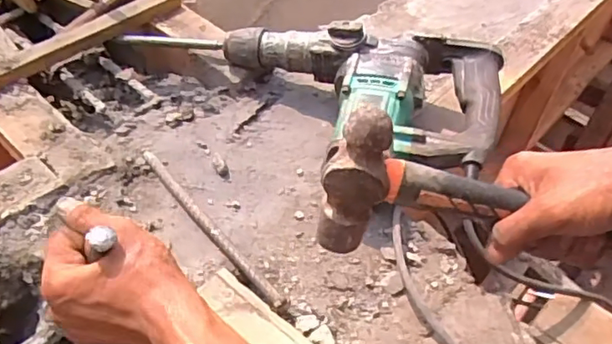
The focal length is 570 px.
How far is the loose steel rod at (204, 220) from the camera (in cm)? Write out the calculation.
Edge pixels: (142, 152), (281, 307)
Physical size ≈ 23.0 cm
Size in pixels = √((281 - 142)² + (307 - 152)²) = 208 px
Depth = focal length · physical size / size in pixels = 570 · 23.0 / 208 = 63.0 cm
